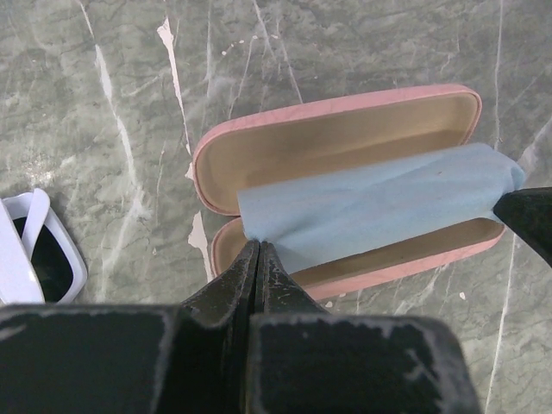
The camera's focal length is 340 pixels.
what is distance between the surface at (352, 180) and the surface at (494, 194)
a: 3.9 centimeters b: 6.2 centimeters
b: 6.2 centimeters
the surface at (301, 294) further from lens than the sunglasses @ (43, 259)
a: No b: Yes
a: No
In this picture, how far from the camera is the pink case @ (345, 129)?
a: 28.0 centimeters b: 17.3 centimeters
b: 17.3 centimeters
Distance of the pale blue cloth @ (370, 211) from camera < 30 centimeters?
a: Yes b: No
a: Yes
Tell me which of the surface at (494, 194) and the surface at (272, 171) sits nearer to the lens.
a: the surface at (494, 194) b: the surface at (272, 171)
a: the surface at (494, 194)
What's the camera depth reading for the surface at (158, 265)?
a: 31.0 centimeters b: 19.7 centimeters
b: 19.7 centimeters
